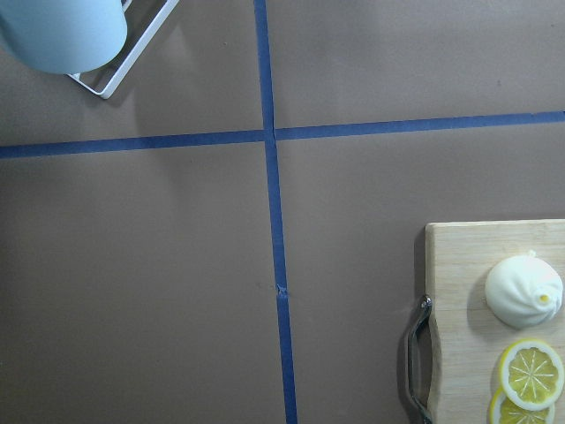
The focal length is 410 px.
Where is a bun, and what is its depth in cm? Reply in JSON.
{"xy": [525, 290], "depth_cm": 31.7}
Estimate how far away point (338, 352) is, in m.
0.358
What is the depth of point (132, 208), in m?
0.345
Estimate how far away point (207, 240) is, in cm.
34.9
